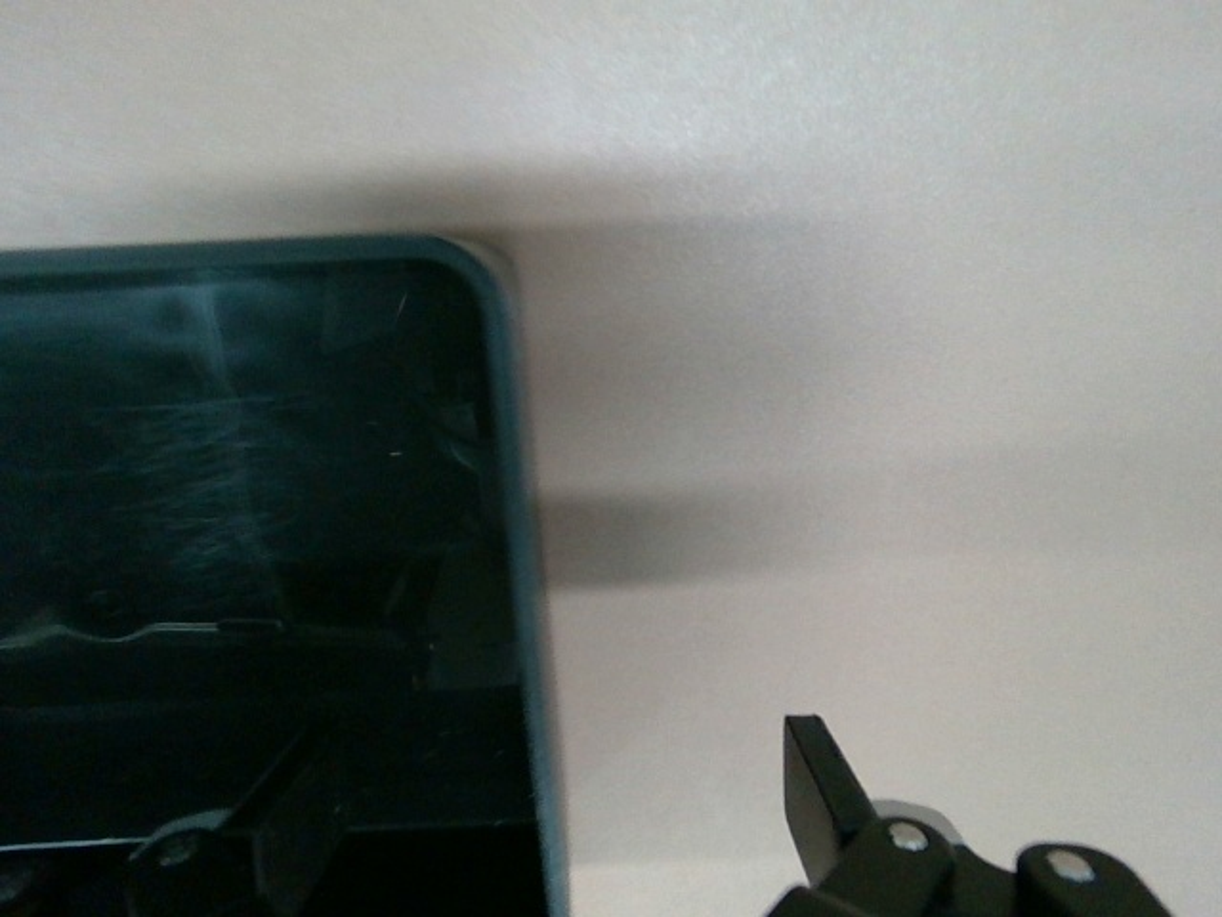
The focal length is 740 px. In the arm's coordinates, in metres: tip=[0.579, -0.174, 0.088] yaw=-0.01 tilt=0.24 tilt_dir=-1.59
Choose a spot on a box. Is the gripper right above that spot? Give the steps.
Box: pixel (512, 575)
Going straight down, the gripper lands at: (580, 546)
Gap right in the picture: about -0.022 m
Gap up in the picture: about -0.008 m
Picture right, in the arm's axes = (cos(yaw), sin(yaw)) = (cos(-0.01), sin(-0.01)) = (1.000, -0.010)
Picture up, in the arm's axes = (-sin(yaw), cos(yaw)) = (0.010, 1.000)
Move = gap right * picture right + gap up * picture up = -0.022 * (1.000, -0.010) + (-0.008) * (0.010, 1.000) = (-0.022, -0.008) m
New position = tip + move = (0.579, -0.174) + (-0.022, -0.008) = (0.557, -0.182) m
Length of the move = sqrt((-0.022)^2 + (-0.008)^2) = 0.023 m
Lined up (within 0.02 m)? 0.023 >= 0.02, so no
